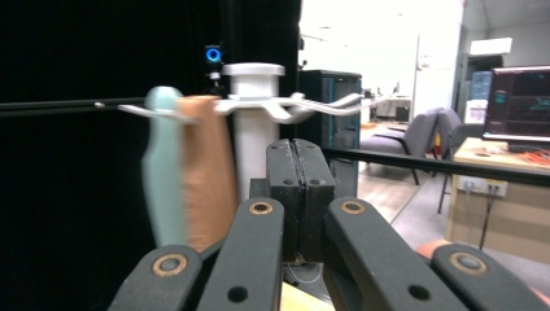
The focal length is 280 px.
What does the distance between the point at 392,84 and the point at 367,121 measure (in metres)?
0.682

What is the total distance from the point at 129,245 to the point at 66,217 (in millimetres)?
271

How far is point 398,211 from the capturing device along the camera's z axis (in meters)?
2.391

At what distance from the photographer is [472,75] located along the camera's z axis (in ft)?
10.834

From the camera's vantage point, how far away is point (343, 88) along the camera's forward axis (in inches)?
65.45

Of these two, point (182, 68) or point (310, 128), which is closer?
point (182, 68)

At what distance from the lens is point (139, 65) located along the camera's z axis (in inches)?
42.12

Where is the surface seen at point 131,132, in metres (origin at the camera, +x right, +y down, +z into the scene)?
(-0.549, -0.087, 1.081)

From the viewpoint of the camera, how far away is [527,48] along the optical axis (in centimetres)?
385.6

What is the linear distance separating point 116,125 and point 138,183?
0.252 m

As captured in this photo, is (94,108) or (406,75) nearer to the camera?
(94,108)

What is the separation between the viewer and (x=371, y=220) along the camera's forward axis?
7.0 cm

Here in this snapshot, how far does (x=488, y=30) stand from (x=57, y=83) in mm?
5185

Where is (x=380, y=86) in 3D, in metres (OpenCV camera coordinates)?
(1.702, -1.106, 4.494)

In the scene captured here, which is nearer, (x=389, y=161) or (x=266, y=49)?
(x=389, y=161)

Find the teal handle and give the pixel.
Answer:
(161,175)

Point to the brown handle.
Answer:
(208, 175)

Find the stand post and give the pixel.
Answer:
(254,122)

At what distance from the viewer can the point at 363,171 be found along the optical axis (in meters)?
3.506

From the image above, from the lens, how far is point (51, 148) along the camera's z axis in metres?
0.897
